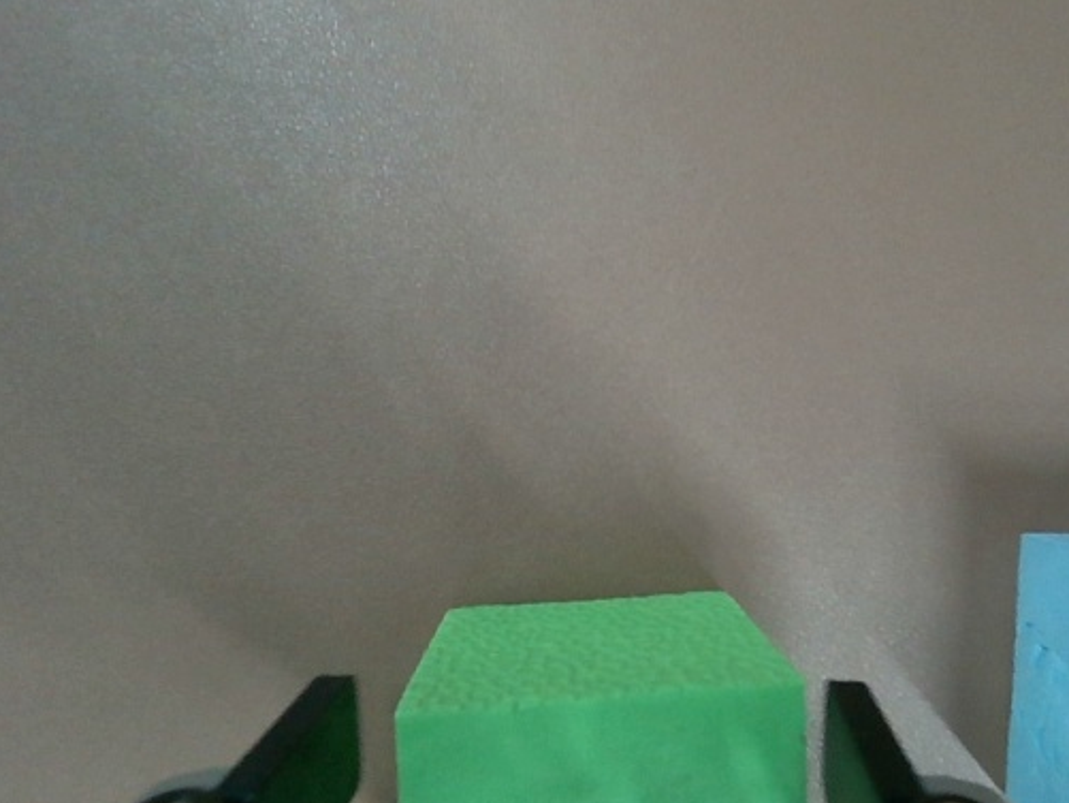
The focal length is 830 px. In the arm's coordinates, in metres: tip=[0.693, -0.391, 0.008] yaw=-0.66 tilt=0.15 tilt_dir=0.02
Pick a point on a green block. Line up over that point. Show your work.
Green block: at (598, 761)
Going straight down, the gripper lands at: (590, 729)
Offset right in the image ≈ -0.001 m
Offset up in the image ≈ 0.014 m (measured parallel to the ground, though from here the point appears below the landing spot)
Image right, in the arm's axes = (cos(yaw), sin(yaw)) = (cos(-0.66), sin(-0.66)) = (0.790, -0.613)
Image up, in the arm's axes = (-sin(yaw), cos(yaw)) = (0.613, 0.790)
Move = offset right × image right + offset up × image up = -0.001 × (0.790, -0.613) + 0.014 × (0.613, 0.790) = (0.008, 0.012) m
New position = tip + move = (0.693, -0.391) + (0.008, 0.012) = (0.701, -0.379) m
Distance to move = √(0.008² + 0.012²) = 0.014 m
Lined up before the move (within 0.02 m)? 0.014 < 0.02, so yes
